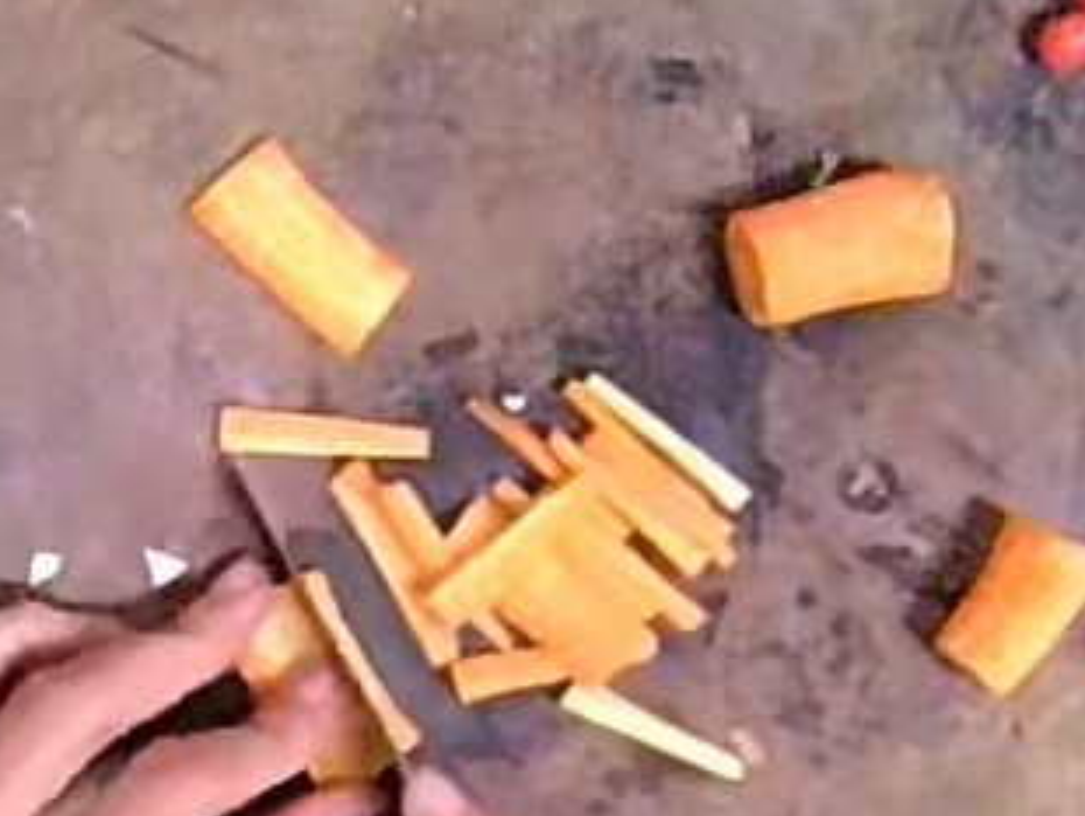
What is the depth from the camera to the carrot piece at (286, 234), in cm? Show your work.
Opposite edges: (220, 168), (380, 328)
Physical span across the view ≈ 4.0 cm
Apparent span = √((380 - 220)² + (328 - 168)²) = 226 px
Focal length ≈ 2000 px
Depth = focal length · physical span / apparent span = 2000 · 4.0 / 226 = 35.4 cm
